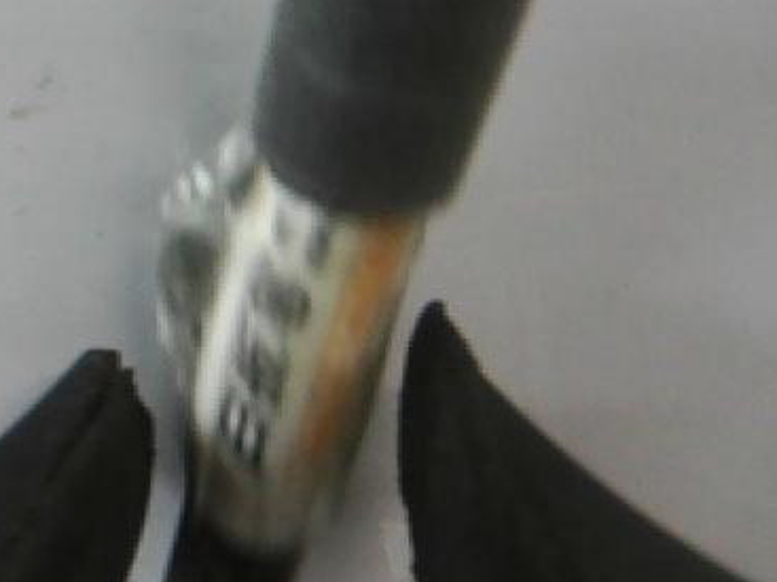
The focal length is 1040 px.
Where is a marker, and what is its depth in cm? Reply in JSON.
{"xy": [293, 238], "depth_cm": 9.9}
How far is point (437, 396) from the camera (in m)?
0.112
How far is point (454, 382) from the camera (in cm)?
11.0
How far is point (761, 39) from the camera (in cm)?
13.2
